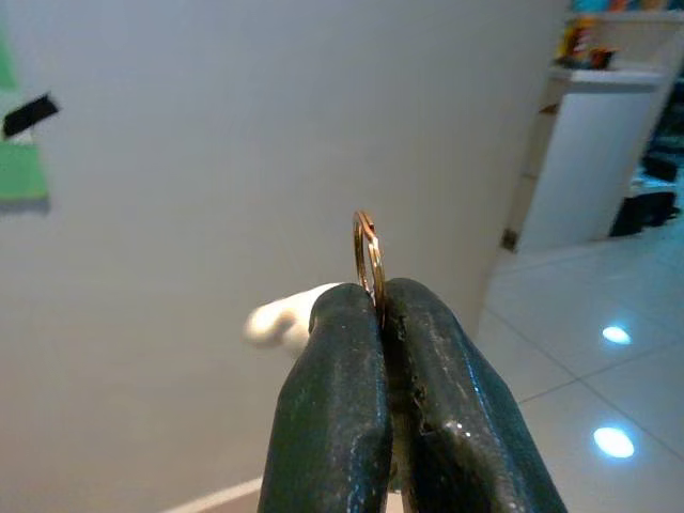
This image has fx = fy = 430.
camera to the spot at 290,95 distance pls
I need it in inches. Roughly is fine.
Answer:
Close to 19 in.
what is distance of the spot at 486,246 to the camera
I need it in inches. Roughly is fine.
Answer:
About 31 in from the camera.
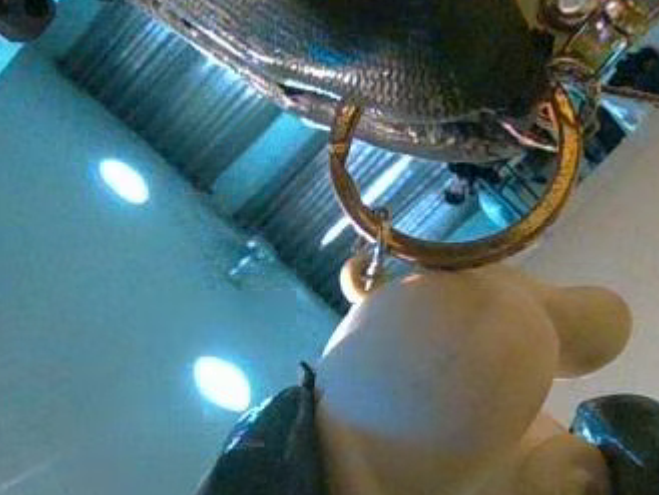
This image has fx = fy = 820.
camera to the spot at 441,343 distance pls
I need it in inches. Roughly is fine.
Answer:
Close to 3 in.
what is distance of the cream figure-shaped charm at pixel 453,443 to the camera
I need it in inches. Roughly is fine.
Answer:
About 3 in from the camera.
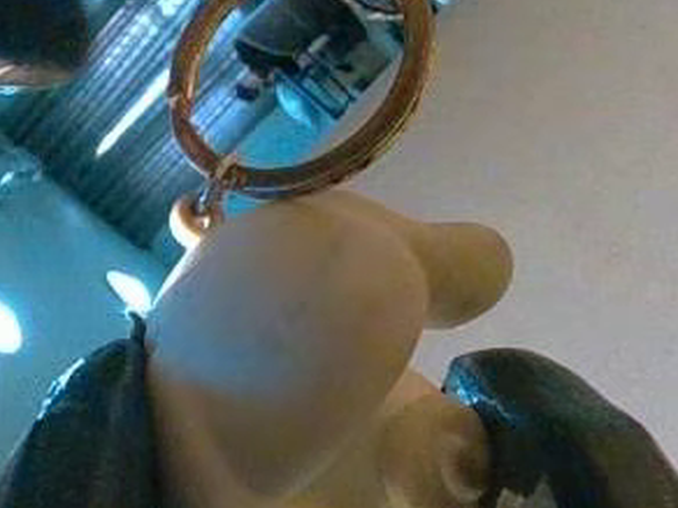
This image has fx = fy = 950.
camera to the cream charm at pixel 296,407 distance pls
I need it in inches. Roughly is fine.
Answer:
Close to 3 in.
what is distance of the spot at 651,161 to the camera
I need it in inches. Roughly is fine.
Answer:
About 21 in from the camera.
